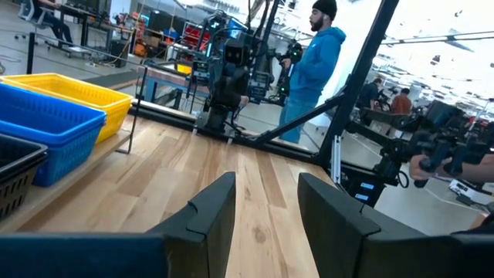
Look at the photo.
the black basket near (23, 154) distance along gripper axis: 0.12 m
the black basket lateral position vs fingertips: left: 0.23 m
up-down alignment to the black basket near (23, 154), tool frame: down: 0.04 m
